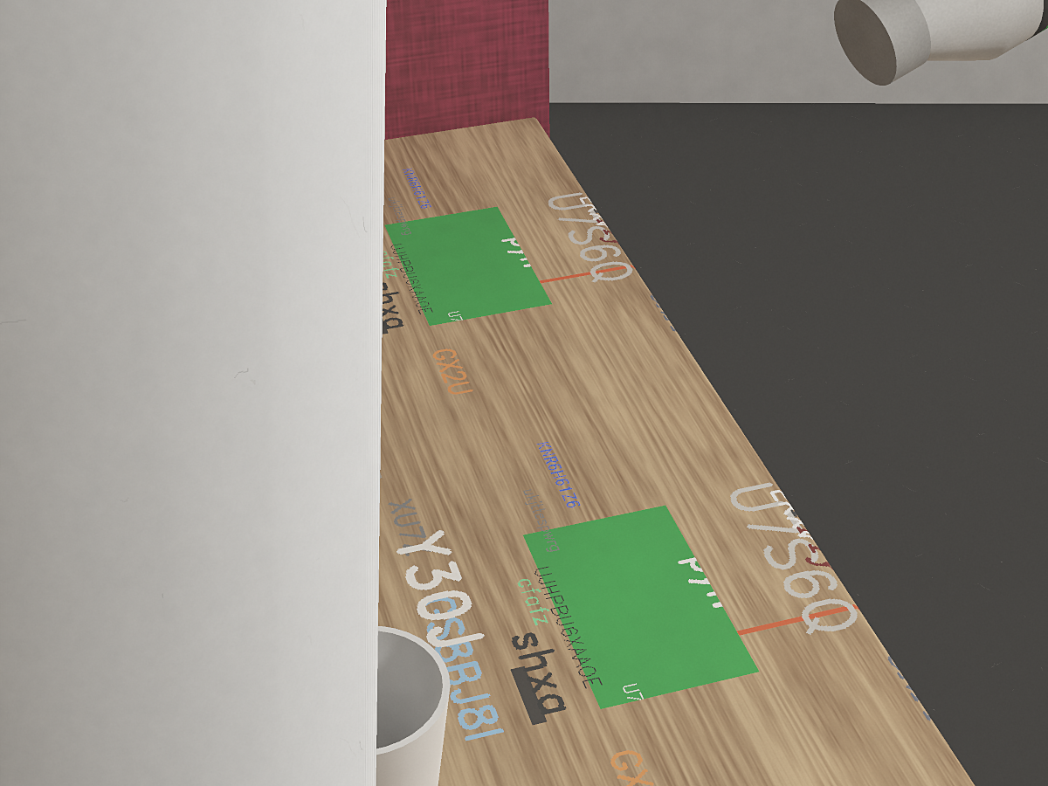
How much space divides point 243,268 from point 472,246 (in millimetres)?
951

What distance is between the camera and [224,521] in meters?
0.174

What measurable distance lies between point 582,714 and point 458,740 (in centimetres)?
5.9

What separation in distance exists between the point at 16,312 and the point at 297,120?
32 millimetres

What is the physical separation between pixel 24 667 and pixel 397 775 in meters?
0.504

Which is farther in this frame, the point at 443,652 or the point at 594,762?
the point at 443,652

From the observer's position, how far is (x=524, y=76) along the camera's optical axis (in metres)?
1.234

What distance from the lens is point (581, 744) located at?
2.488 feet

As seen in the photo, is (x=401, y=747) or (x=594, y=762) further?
(x=594, y=762)

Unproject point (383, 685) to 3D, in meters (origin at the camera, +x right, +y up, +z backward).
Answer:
(-0.060, -0.126, -0.714)

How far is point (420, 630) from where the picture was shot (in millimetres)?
819

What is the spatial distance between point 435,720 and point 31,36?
54.4 cm

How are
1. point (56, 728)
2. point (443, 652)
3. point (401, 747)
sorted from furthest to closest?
point (443, 652) > point (401, 747) > point (56, 728)

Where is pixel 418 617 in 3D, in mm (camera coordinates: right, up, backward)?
(-52, -112, -826)

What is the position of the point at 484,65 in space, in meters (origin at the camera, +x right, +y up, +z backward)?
(-0.029, 0.241, -1.220)

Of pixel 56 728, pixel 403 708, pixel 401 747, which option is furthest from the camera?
pixel 403 708

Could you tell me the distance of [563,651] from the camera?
80.6cm

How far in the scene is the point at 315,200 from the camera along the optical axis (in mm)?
168

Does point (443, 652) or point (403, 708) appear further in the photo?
point (443, 652)

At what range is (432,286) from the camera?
107.0 centimetres

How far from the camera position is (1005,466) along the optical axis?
93.94 inches

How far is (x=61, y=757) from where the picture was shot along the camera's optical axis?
17.9cm

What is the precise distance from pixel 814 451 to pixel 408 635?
1.786m
